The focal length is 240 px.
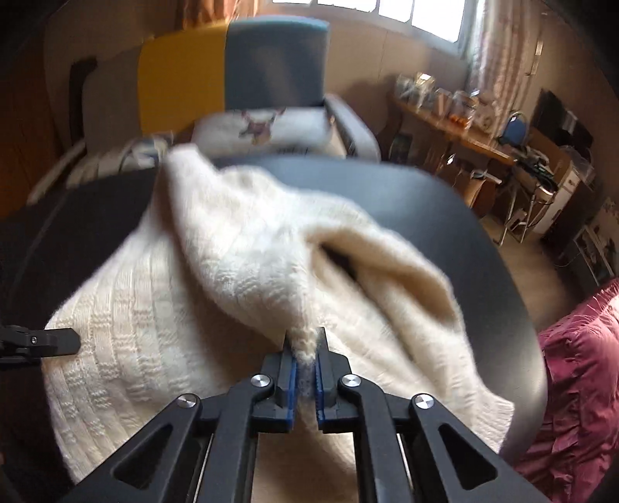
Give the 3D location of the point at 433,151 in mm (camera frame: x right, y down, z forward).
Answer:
(529, -481, 791)

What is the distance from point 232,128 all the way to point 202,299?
672mm

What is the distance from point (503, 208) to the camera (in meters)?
1.083

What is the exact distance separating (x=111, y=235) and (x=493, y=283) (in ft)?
1.795

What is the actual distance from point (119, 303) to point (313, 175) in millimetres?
320

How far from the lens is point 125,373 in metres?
0.121

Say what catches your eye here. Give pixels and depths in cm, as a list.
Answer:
- sweater (162, 329): 14.3 cm
- table (483, 247): 29.7 cm
- sofa (270, 66): 63.3 cm

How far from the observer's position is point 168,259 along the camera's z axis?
6.93 inches

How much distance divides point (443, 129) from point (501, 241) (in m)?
0.913

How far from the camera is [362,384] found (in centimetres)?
7.5

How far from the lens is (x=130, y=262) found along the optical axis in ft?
0.554

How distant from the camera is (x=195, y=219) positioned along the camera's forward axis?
0.179 meters

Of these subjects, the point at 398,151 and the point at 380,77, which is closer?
the point at 380,77

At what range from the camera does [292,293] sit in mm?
109

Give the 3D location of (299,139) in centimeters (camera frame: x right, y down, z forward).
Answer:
(-1.7, -38.8, 64.2)

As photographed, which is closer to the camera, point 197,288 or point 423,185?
point 197,288

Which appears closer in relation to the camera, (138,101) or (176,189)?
(176,189)

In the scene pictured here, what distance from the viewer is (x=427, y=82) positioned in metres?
0.802
